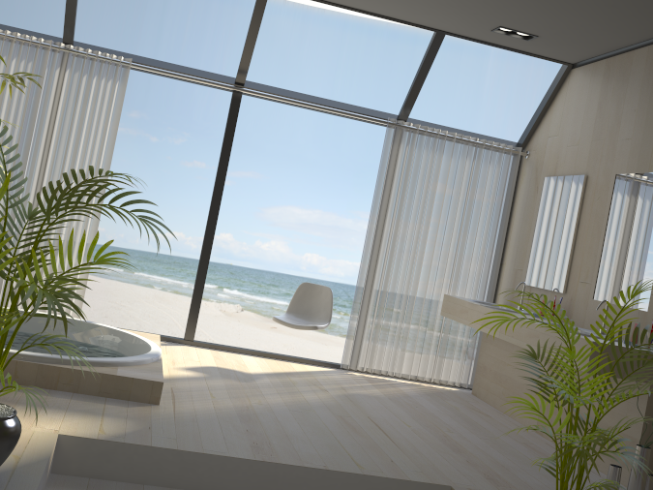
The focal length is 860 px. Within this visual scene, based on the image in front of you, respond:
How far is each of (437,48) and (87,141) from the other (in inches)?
109

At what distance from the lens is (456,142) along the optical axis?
23.3 feet

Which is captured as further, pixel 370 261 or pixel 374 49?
pixel 374 49

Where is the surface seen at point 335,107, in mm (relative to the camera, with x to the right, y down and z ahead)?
(72, -1127, 6956)

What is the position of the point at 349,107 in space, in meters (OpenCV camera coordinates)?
(0.19, -1.14, 7.01)

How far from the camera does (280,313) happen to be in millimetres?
17249

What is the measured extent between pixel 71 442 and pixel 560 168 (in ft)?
14.1

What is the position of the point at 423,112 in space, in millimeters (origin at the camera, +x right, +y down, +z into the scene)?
(1958, -2674, 17215)

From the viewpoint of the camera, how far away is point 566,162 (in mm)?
6509

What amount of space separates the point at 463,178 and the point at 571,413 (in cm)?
420

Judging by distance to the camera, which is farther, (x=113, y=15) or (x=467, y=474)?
(x=113, y=15)

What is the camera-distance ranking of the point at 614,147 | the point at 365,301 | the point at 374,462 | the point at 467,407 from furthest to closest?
the point at 365,301 → the point at 467,407 → the point at 614,147 → the point at 374,462

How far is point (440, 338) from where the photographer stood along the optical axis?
23.5ft

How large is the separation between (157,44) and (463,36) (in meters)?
11.2

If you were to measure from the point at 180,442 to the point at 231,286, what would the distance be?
1319 cm

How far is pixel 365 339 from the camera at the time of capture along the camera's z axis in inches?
277

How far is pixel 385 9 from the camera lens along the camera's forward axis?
6.15 meters

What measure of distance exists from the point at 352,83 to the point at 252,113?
6.97 ft

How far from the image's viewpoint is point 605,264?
5.72 m

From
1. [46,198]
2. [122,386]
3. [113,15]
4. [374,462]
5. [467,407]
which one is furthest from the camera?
[113,15]

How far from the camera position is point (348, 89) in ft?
56.5

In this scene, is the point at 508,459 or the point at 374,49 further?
the point at 374,49

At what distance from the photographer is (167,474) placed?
3.86m
